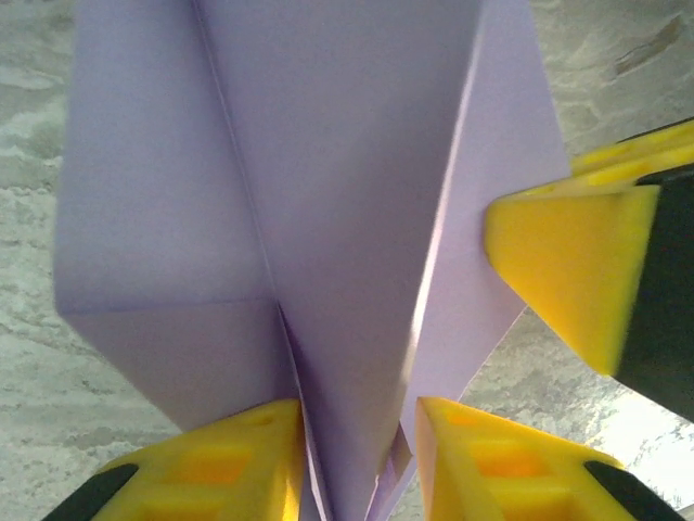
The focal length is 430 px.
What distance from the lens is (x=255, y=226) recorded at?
9.6 centimetres

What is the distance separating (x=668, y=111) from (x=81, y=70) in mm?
151

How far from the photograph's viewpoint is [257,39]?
8.0 cm

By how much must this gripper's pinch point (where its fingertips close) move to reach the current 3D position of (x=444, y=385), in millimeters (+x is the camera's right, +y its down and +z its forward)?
(25, 0, 28)

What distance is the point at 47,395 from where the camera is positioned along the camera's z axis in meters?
0.097

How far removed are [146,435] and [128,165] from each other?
6.7 centimetres

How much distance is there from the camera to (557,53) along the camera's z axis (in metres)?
0.108

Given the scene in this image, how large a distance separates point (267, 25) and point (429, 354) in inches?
3.33

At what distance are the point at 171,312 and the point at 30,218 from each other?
3.3 cm

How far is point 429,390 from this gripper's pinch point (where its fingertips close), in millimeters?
33

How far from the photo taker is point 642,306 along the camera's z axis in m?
0.069

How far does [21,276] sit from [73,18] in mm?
52

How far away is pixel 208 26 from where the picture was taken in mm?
83

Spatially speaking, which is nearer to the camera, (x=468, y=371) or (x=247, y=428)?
(x=247, y=428)

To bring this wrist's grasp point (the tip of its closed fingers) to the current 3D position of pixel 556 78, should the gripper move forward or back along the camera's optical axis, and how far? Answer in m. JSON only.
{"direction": "forward", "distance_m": 0.017}

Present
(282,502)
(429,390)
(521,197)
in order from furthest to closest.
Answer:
(429,390)
(521,197)
(282,502)

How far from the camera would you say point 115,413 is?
103 mm

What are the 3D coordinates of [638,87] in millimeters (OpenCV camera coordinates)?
(80, -49, 118)

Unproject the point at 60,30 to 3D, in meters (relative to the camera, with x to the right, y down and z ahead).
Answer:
(-0.054, -0.043, 0.078)

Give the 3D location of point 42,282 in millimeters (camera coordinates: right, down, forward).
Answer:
(-66, 5, 90)

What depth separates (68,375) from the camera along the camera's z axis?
9.7 centimetres

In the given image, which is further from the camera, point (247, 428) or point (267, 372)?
point (267, 372)

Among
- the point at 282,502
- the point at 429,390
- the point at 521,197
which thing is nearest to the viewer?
the point at 282,502

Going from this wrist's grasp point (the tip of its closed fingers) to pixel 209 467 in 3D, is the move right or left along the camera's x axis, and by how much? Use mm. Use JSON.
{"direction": "left", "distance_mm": 25}

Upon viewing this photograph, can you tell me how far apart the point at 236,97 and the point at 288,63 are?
0.014 metres

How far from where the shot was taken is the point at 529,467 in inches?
2.69

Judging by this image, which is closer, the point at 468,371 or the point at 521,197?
the point at 521,197
